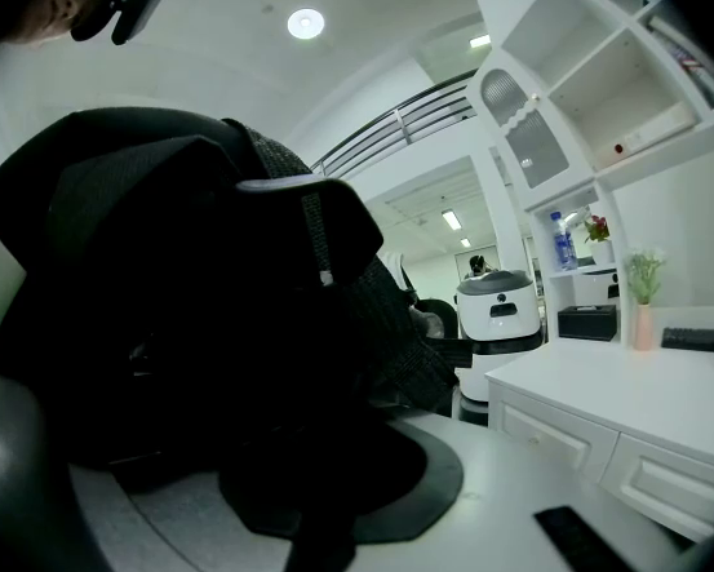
Prompt: How much farther into the scene does the spot at pixel (x=340, y=151) lie than the spot at pixel (x=400, y=134)?
A: 0.6 m
B: 0.3 m
C: 0.2 m
D: 1.3 m
Response: A: 0.6 m

Prompt: what is distance of the spot at pixel (x=380, y=131) to the camera
A: 2.6 m
B: 4.1 m
Response: A: 2.6 m

Prompt: Which is farther out, the spot at pixel (x=482, y=150) or the spot at pixel (x=406, y=205)?
A: the spot at pixel (x=406, y=205)
B: the spot at pixel (x=482, y=150)
Response: A: the spot at pixel (x=406, y=205)

Prompt: Range to the spot at pixel (x=434, y=162)?
A: 1.0 m
B: 2.0 m
C: 0.5 m
D: 4.3 m
Response: B: 2.0 m

Prompt: Given 1.5 m, is the spot at pixel (x=350, y=150) nearer the camera than that?
A: Yes
B: No
Response: B: No

